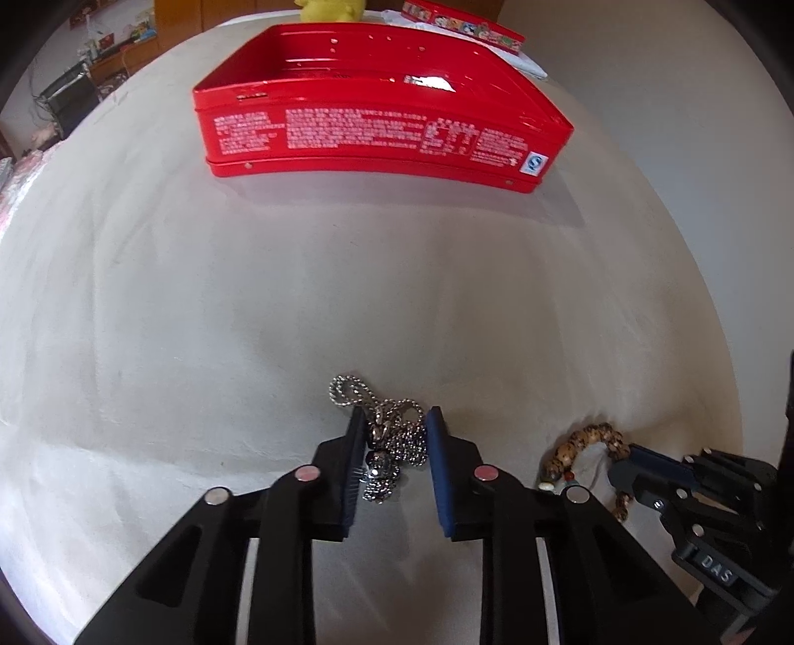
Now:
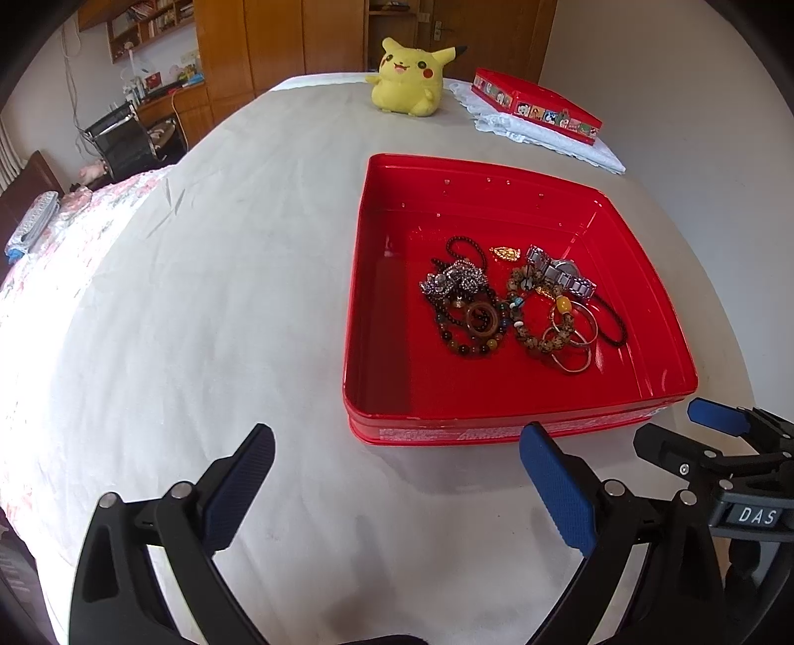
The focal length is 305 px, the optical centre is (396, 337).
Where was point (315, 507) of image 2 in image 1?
[160, 230]
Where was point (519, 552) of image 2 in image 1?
[364, 267]
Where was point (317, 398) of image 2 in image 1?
[190, 160]
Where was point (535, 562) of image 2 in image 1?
[389, 285]
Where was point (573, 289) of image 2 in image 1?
hidden
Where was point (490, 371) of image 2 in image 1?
hidden
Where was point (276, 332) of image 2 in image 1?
[174, 136]
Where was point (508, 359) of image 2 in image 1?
hidden
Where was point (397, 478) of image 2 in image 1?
[236, 196]
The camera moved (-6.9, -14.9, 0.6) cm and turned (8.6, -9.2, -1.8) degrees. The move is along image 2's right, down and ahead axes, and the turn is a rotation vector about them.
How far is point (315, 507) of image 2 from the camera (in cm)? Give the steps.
Same point in image 1: (160, 230)
Lens distortion: too large to triangulate
Depth ≈ 15.8 cm
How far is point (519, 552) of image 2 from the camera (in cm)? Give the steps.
Same point in image 1: (364, 267)
Lens distortion: too large to triangulate
Depth ≈ 14.7 cm
